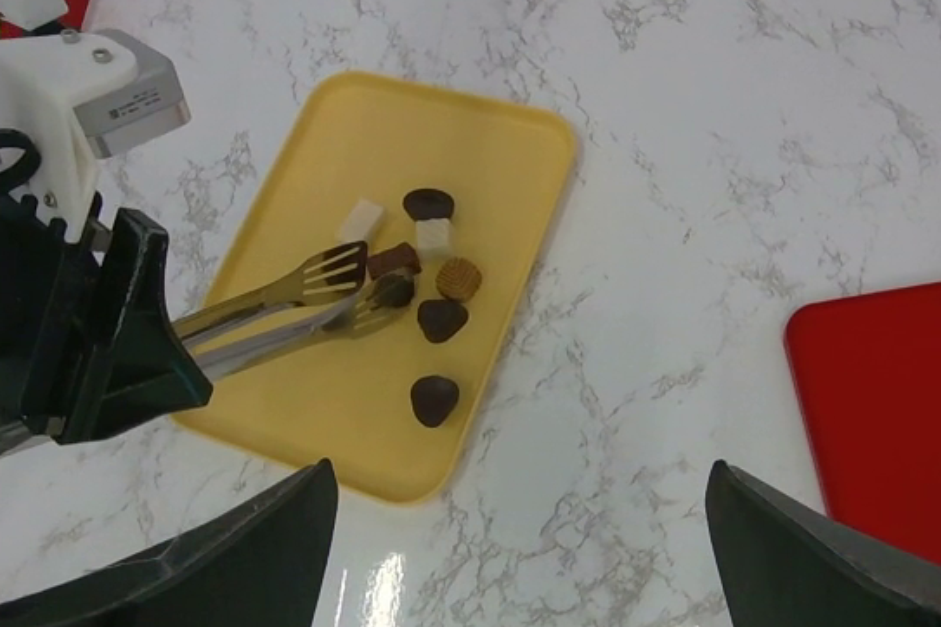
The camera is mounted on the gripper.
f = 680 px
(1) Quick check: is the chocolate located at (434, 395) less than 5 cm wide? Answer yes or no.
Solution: yes
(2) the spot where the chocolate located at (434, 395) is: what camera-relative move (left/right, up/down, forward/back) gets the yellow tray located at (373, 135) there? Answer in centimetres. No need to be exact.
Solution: right: 6, down: 20, back: 9
